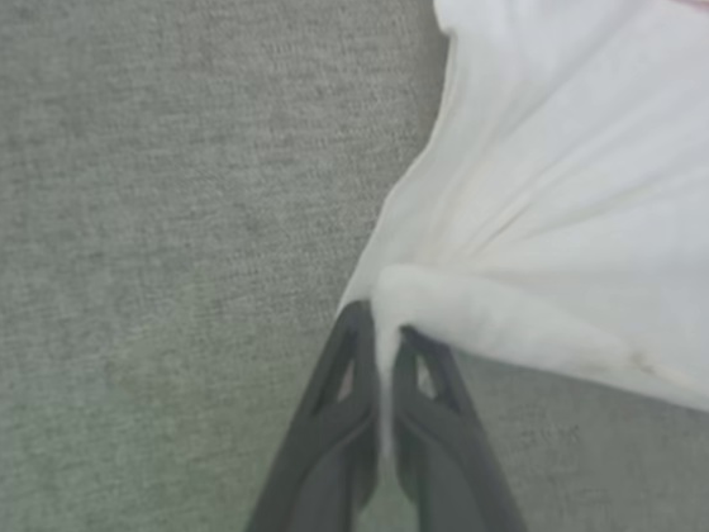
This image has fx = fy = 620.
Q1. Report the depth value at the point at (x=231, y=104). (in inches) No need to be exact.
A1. The camera is 5 in from the point at (x=231, y=104).

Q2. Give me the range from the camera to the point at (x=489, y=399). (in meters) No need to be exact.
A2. About 0.13 m from the camera.

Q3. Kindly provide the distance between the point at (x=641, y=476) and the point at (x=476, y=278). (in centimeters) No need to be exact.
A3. Roughly 6 cm in a straight line.

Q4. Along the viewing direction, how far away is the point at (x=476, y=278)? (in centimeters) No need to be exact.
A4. Close to 13 cm.

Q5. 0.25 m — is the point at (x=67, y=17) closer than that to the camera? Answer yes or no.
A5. Yes.

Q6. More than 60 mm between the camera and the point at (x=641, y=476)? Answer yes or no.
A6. Yes.

